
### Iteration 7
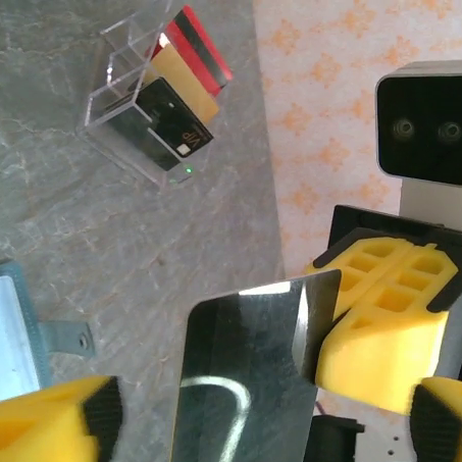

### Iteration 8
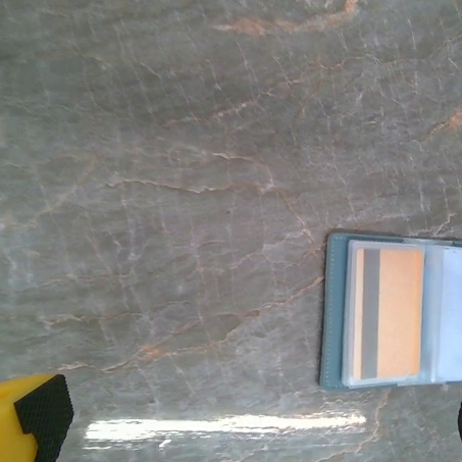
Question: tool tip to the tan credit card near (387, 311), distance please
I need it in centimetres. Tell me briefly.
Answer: Something like 19.5cm.


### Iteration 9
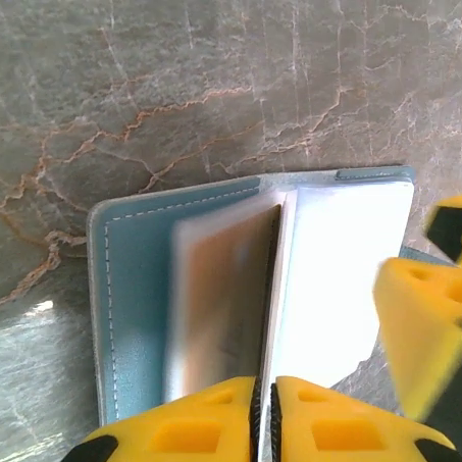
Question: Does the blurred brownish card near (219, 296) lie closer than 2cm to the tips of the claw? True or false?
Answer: false

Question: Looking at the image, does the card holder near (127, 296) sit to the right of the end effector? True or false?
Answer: false


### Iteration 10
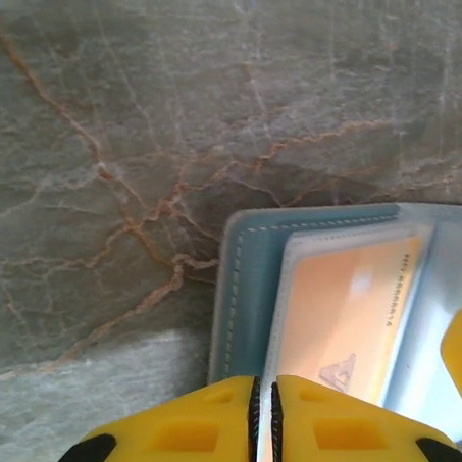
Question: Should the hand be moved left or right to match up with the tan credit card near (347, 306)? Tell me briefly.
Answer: right

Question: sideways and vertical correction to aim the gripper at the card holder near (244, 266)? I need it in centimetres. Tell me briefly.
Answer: Shift 0.5cm to the left and 3.1cm up.

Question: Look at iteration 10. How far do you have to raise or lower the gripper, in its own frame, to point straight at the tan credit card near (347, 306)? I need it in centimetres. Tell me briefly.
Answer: Jog 0.9cm up.

